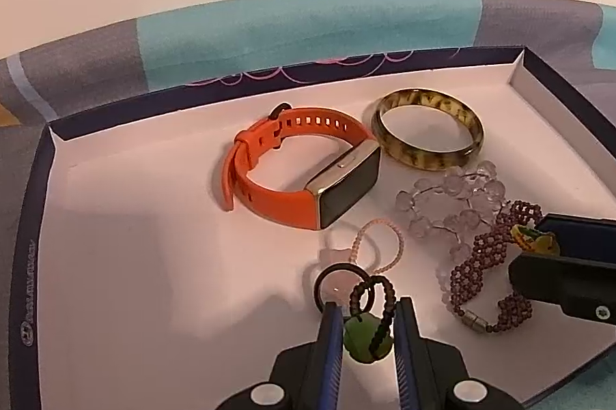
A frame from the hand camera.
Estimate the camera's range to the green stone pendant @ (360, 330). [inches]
5.1 inches

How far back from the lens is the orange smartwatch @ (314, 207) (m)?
0.164 metres

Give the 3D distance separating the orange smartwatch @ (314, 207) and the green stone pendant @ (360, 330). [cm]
5.5 centimetres

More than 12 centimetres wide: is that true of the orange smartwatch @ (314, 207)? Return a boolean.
False

